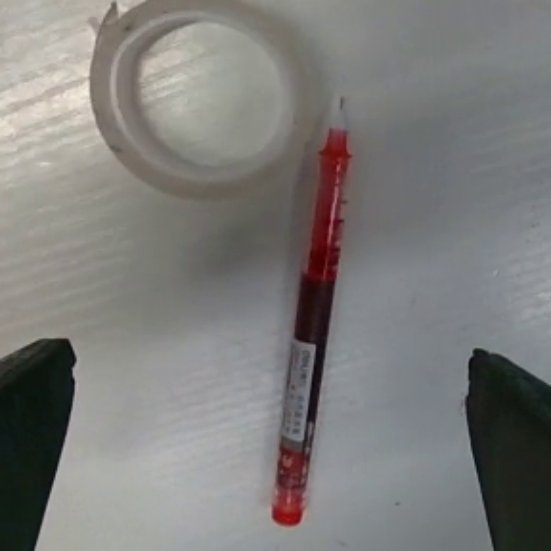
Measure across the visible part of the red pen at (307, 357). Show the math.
Physical span: about 12.3 cm
Edges: (285, 525), (343, 101)
Apparent span = sqrt((343 - 285)^2 + (525 - 101)^2) = 428 px
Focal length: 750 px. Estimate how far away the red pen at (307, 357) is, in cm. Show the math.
Distance from the camera = focal length * physical span / apparent span = 750 * 12.3 / 428 = 21.6 cm
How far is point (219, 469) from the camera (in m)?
0.22
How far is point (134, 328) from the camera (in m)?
0.21
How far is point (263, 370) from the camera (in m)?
0.22
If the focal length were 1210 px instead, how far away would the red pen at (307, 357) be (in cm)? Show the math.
Distance from the camera = focal length * physical span / apparent span = 1210 * 12.3 / 428 = 34.8 cm
